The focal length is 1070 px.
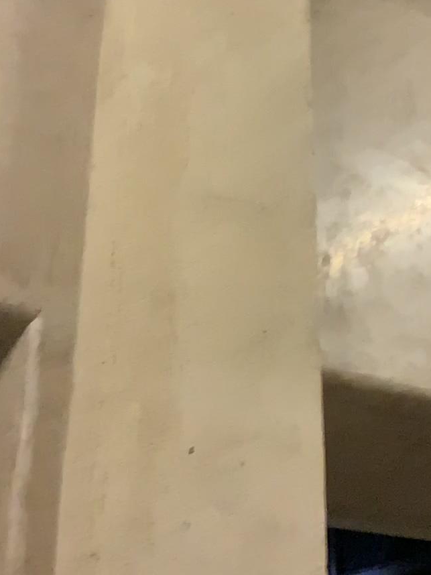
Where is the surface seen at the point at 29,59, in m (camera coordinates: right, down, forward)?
(-0.46, -0.56, 2.63)

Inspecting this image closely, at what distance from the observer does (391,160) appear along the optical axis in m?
3.13

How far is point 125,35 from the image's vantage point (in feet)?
8.41

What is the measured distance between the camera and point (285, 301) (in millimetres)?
2519

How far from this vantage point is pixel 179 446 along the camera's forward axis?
7.39ft

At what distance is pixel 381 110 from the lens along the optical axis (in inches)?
125

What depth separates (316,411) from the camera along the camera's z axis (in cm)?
248

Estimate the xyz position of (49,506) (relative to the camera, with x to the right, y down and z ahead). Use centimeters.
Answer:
(-34, 45, 225)

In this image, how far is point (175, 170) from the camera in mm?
2499

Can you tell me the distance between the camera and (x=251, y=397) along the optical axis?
2.38 metres

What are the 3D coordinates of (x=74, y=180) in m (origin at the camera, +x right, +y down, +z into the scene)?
(-0.34, -0.26, 2.58)

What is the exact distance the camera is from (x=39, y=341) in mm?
2392
